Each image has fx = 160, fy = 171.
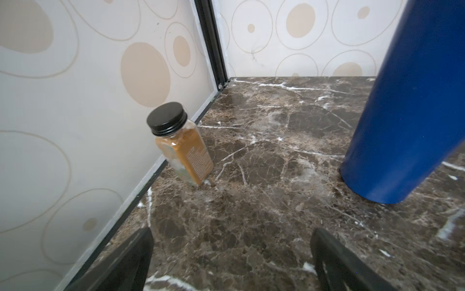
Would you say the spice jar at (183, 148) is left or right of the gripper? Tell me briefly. From what I can see, left.
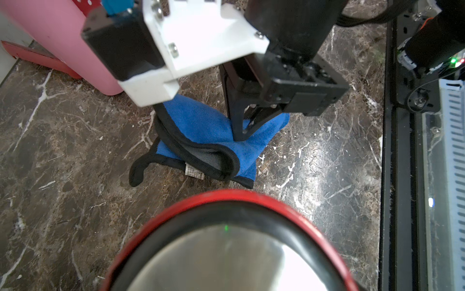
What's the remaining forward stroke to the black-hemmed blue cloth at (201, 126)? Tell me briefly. Estimated 9.9cm.
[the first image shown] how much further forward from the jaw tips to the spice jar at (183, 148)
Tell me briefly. 10.7cm in the pointing direction.
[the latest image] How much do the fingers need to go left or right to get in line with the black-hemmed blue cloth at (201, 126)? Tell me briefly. Roughly 3.1cm left for the black-hemmed blue cloth at (201, 126).
